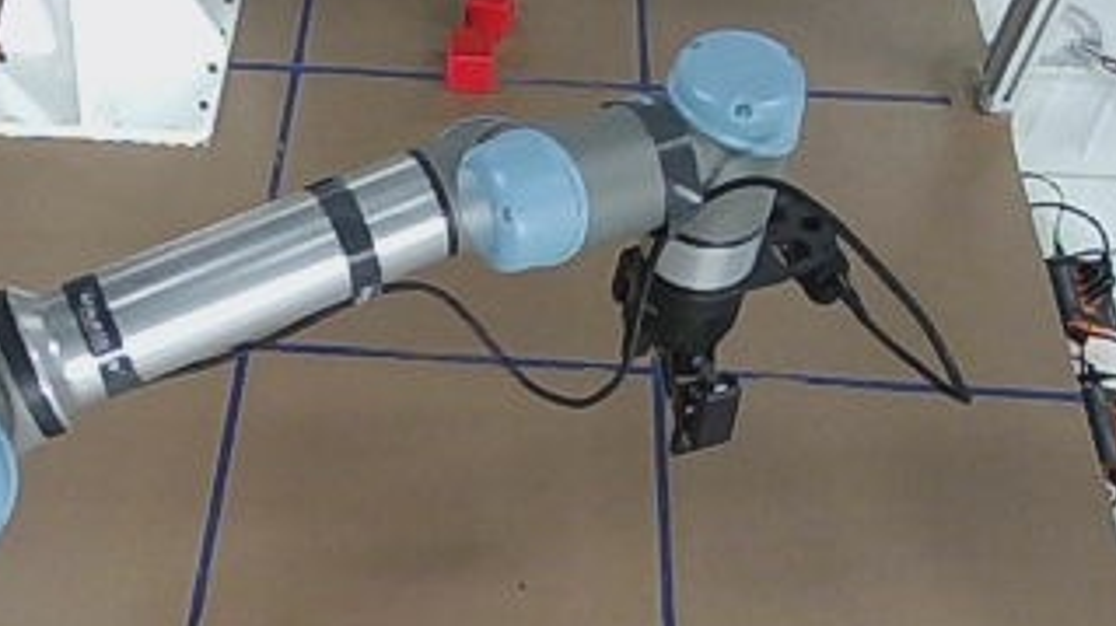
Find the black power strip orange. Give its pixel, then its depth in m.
(1082, 285), 1.385 m
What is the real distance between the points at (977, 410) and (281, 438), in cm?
65.3
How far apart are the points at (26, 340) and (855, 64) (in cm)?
110.5
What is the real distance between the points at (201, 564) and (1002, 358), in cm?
78.6
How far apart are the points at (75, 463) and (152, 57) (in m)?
0.50
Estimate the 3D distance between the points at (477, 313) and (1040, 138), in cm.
78.7
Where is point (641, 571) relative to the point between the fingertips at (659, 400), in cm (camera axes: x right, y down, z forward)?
1.1, 14.9, 13.8
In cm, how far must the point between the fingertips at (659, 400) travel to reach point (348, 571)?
31.6
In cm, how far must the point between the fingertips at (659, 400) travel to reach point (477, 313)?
33.4
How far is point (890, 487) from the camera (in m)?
1.17
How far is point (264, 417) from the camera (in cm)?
120.6
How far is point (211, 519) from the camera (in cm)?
114.5
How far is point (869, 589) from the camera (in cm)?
110.8
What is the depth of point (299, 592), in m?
1.11
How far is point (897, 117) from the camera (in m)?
1.44
